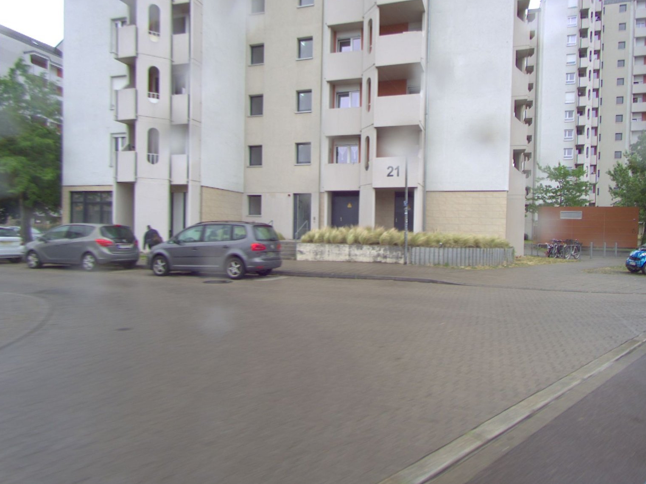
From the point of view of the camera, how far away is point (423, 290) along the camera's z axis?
9.88 m

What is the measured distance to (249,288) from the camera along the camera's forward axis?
1001 cm

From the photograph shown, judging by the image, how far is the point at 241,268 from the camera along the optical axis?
39.9 ft

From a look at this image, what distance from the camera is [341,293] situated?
9265 millimetres

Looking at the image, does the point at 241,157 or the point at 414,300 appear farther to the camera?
the point at 241,157

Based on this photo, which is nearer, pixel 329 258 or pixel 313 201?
pixel 329 258

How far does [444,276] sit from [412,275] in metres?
1.00

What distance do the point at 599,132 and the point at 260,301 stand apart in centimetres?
6560

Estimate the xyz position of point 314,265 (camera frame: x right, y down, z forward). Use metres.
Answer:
(-0.28, 0.82, 15.56)

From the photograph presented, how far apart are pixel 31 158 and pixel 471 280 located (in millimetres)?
25283

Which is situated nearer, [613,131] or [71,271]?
[71,271]

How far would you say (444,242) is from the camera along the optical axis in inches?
642

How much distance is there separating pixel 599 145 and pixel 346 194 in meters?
53.8

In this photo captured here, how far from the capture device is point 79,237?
48.5 ft

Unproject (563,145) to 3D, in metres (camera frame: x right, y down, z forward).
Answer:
(34.88, -13.44, 58.53)

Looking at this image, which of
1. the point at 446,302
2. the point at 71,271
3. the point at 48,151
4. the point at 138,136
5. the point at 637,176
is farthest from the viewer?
the point at 637,176

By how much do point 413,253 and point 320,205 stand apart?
699cm

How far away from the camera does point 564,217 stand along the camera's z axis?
35.6 m

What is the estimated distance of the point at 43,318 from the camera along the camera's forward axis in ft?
22.3

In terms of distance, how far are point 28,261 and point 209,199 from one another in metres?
7.55

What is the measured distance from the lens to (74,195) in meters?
22.3

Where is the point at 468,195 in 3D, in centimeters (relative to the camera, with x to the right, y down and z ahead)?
(677, -211, 1919)

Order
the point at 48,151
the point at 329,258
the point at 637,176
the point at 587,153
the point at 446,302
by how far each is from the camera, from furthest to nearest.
1. the point at 587,153
2. the point at 637,176
3. the point at 48,151
4. the point at 329,258
5. the point at 446,302
